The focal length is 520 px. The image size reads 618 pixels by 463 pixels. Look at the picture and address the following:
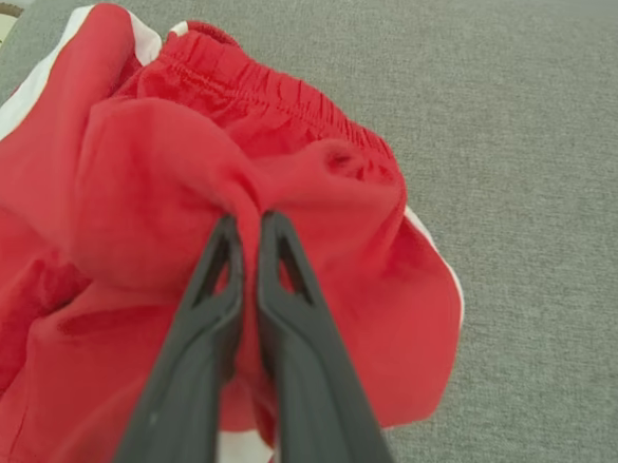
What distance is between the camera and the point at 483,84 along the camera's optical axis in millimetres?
280

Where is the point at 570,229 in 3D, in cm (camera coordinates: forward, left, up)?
(24.8, -11.6, 0.2)

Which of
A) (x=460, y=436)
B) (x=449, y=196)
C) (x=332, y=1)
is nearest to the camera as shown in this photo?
(x=460, y=436)

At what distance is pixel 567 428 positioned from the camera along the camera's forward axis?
0.714 ft

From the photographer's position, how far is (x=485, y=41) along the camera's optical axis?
0.976ft

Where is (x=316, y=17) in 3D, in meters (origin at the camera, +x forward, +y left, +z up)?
(0.294, -0.004, 0.126)

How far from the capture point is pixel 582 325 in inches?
9.15

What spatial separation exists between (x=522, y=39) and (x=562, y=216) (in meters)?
0.12

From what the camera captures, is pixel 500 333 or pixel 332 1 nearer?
pixel 500 333

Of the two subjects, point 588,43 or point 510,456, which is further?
point 588,43

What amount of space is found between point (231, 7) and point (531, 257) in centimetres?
20.8

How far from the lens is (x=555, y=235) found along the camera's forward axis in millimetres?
246

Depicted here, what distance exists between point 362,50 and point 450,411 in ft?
0.60

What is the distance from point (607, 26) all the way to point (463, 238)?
184 millimetres

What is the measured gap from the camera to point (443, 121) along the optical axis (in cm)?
26.5

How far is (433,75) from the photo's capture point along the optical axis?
0.28 m

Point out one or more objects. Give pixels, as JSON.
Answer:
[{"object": "red shorts", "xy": [64, 257]}]

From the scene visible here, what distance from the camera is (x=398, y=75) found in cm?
27.7
